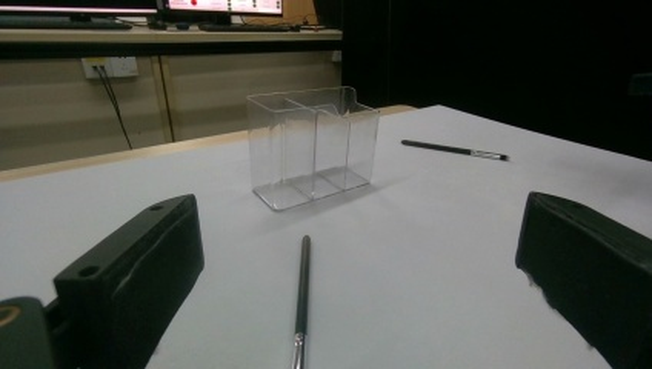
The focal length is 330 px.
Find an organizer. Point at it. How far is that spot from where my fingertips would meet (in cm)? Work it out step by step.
Where the fingertips would meet: pixel (354, 206), depth ≈ 11.4 cm
Organizer: pixel (314, 145), depth ≈ 30.8 cm
Ahead = object depth − fingertip depth = 30.8 − 11.4 = 19.4 cm
Right of the fingertips ≈ -2.1 cm
Down from the fingertips ≈ -4.4 cm
Straight-line distance = √(ahead² + right² + down²) = √(19.4² + (-2.1)² + (-4.4)²) = 20.0 cm
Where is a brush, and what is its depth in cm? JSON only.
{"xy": [303, 292], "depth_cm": 23.0}
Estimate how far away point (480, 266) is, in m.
0.268
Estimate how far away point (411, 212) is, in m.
0.336
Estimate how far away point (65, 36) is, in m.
0.901
